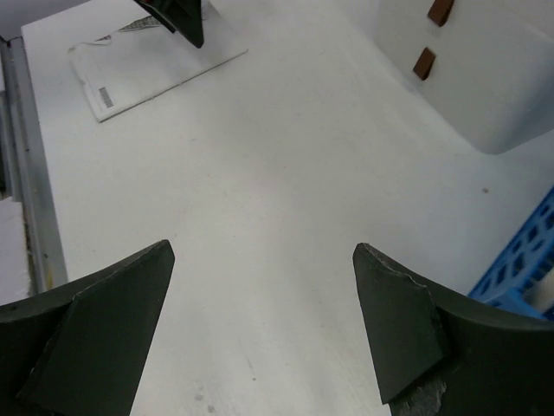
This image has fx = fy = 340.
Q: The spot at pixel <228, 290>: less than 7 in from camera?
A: no
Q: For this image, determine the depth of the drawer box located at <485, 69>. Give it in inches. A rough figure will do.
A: 14 in
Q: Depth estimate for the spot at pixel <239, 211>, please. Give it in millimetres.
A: 413 mm
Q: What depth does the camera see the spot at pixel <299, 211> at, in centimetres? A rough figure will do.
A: 40 cm
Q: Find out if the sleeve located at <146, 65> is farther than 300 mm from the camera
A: yes
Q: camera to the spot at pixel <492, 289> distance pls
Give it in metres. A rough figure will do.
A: 0.27 m
